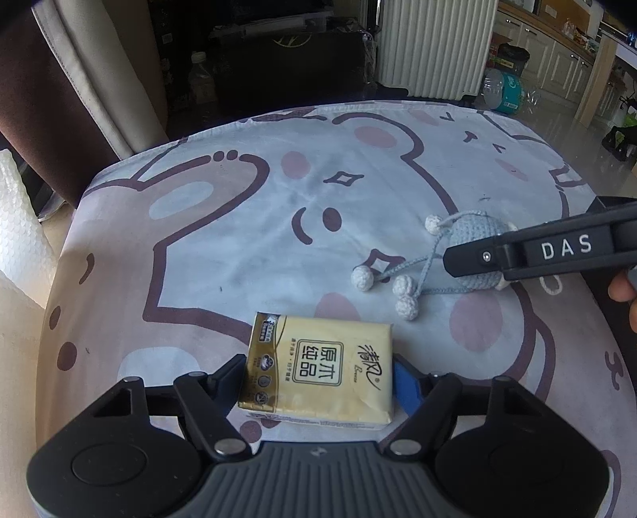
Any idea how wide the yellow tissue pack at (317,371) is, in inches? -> About 2.6 inches, judging by the image.
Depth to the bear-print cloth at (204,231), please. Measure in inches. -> Looks like 8.8 inches.
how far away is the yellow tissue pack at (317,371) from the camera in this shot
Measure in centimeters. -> Roughly 12.7 centimeters from the viewpoint.
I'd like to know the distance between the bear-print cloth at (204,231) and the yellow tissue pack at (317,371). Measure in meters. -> They're about 0.156 meters apart.
